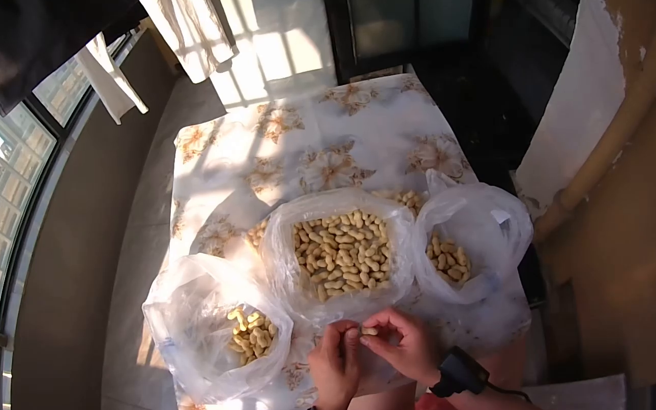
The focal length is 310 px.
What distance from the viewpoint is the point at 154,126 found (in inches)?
60.27

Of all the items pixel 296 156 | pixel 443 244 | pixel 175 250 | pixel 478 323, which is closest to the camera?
pixel 478 323

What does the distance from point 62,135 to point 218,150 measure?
3.112ft

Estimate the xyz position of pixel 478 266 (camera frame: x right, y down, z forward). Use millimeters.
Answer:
(246, 98, 457)

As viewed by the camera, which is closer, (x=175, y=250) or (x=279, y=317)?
(x=279, y=317)

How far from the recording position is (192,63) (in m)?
0.946

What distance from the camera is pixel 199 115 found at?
1586mm

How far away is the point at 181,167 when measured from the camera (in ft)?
2.142

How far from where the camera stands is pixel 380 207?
413 millimetres

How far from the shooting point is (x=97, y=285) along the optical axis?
0.996 m

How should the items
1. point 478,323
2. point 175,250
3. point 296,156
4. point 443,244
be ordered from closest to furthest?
point 478,323
point 443,244
point 175,250
point 296,156

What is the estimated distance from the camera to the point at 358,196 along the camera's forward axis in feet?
1.353

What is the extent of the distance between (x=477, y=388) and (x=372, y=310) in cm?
18.7

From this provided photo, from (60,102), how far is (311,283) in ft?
6.513

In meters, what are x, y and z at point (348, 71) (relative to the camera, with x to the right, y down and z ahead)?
(0.100, -0.596, 1.300)

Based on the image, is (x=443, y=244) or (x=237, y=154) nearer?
(x=443, y=244)

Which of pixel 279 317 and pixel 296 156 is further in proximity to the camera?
pixel 296 156

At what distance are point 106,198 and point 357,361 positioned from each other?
1232 millimetres

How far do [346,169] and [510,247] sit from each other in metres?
0.329

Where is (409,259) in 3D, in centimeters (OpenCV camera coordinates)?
(11.4, 7.4, 41.8)

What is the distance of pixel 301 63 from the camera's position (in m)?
1.172

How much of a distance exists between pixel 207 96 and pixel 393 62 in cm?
107.9

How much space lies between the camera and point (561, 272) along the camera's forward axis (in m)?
0.663
